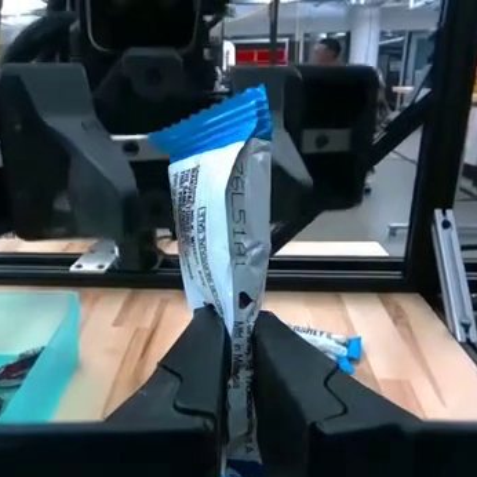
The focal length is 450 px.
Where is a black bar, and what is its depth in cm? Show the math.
Pixel: (444, 76)
Opposite edges: (422, 142), (462, 149)
Size in pixels = sqrt((462 - 422)^2 + (149 - 142)^2) = 41 px
True size: about 4.4 cm
Depth = focal length * true size / size in pixels = 450 * 4.4 / 41 = 48.3 cm
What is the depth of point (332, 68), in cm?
17.6
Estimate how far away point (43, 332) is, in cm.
44.3
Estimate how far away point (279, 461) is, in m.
0.072
